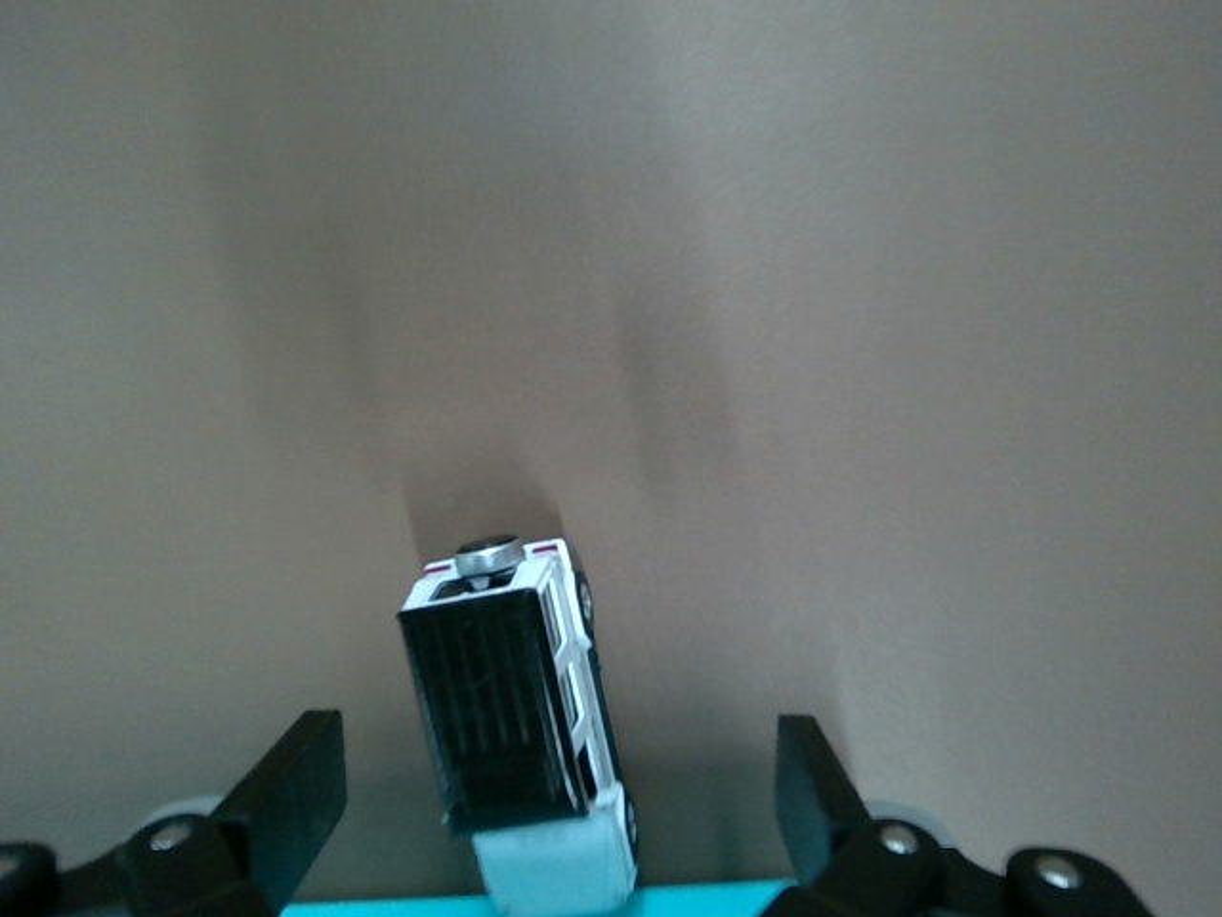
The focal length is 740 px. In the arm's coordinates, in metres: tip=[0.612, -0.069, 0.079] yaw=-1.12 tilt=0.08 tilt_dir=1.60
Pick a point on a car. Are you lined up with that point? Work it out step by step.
Car: pixel (499, 616)
Going straight down, the gripper lands at: (591, 645)
Offset right in the image ≈ -0.021 m
Offset up in the image ≈ 0.019 m
Image right, in the arm's axes = (cos(yaw), sin(yaw)) = (cos(-1.12), sin(-1.12)) = (0.436, -0.900)
Image up, in the arm's axes = (-sin(yaw), cos(yaw)) = (0.900, 0.436)
Move = offset right × image right + offset up × image up = -0.021 × (0.436, -0.900) + 0.019 × (0.900, 0.436) = (0.008, 0.027) m
New position = tip + move = (0.612, -0.069) + (0.008, 0.027) = (0.620, -0.042) m
Length of the move = √(0.008² + 0.027²) = 0.028 m
Lined up (within 0.02 m)? 0.028 ≥ 0.02, so no
